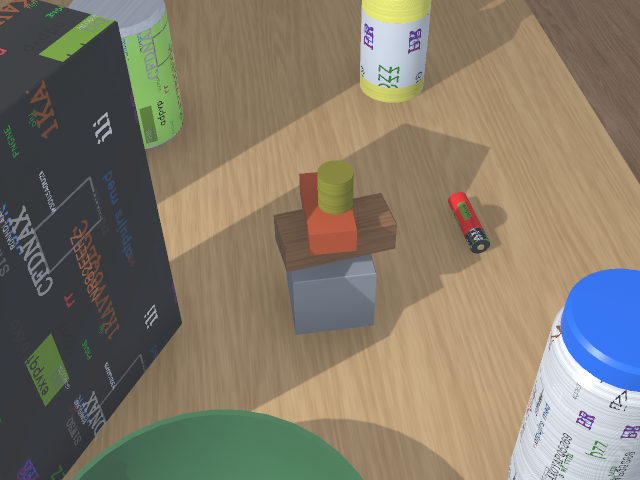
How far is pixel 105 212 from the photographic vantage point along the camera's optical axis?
40.6cm

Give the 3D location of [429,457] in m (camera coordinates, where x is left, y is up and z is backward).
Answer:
(-0.062, -0.123, -0.456)

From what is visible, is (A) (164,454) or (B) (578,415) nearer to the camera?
(B) (578,415)

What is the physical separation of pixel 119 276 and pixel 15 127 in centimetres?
12.7

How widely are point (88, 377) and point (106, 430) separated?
47 mm

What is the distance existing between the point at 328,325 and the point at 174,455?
14.1 centimetres

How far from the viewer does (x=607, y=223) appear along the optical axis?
1.920 feet

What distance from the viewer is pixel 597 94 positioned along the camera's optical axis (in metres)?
2.023

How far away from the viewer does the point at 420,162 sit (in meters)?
0.635

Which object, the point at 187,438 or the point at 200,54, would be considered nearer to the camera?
the point at 187,438

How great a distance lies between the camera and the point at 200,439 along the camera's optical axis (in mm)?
413

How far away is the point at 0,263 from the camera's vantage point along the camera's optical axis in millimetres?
347

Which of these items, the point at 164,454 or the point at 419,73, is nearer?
the point at 164,454

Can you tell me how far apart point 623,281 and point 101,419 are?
0.296 metres

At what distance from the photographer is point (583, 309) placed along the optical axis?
1.109 ft

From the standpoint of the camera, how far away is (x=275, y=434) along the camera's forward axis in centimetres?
40.7

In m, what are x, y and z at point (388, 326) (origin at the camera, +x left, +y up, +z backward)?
(-0.044, -0.056, -0.522)
